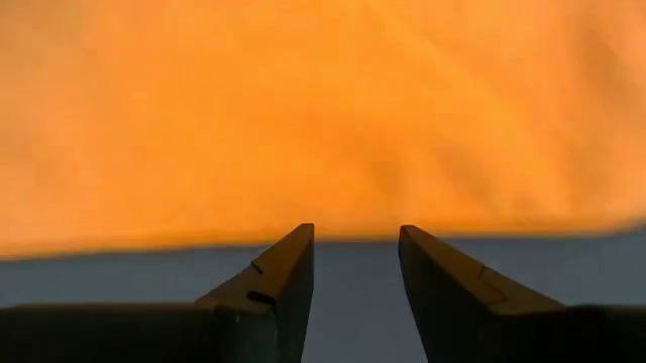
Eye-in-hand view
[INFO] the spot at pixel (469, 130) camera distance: 5.6 in.
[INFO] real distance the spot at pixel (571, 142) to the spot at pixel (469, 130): 1.7 in.
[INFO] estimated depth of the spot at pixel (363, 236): 5.6 in.
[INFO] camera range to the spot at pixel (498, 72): 5.7 in.
